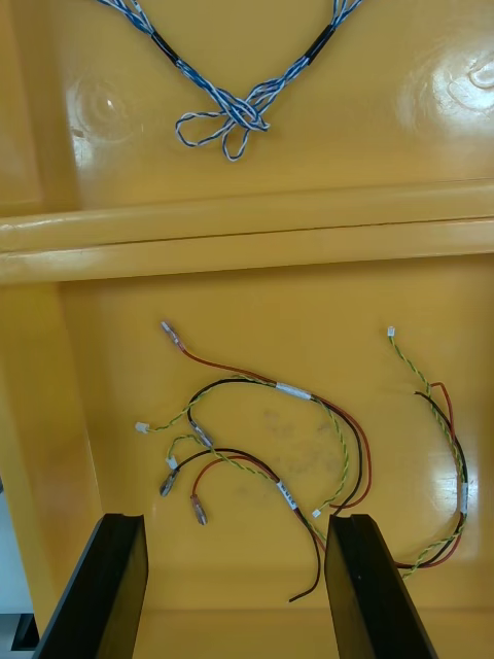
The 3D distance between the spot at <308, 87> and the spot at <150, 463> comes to 25.4 centimeters.
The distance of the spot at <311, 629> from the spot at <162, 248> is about 29.7 centimeters.
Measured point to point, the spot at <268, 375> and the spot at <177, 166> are 13.7 centimeters apart.
